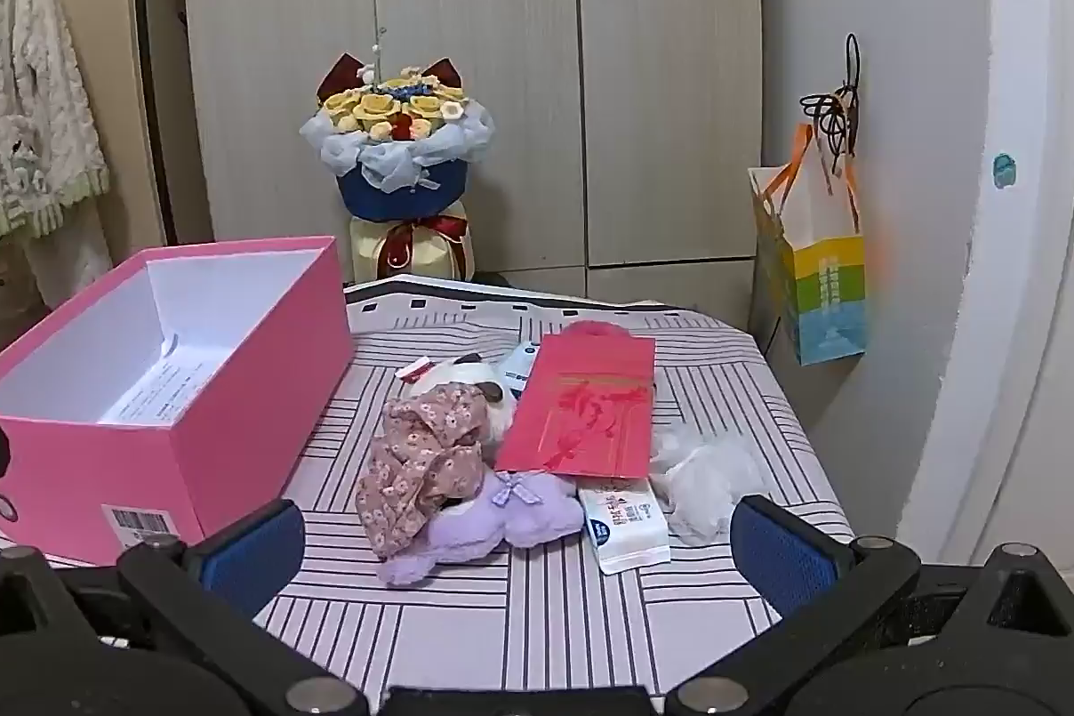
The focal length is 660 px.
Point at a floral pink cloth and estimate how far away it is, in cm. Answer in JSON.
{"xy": [423, 461], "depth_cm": 34.3}
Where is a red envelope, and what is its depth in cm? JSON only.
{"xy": [586, 405], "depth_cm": 44.6}
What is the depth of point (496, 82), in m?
1.099
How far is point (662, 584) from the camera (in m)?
0.337
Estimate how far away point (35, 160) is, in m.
0.981
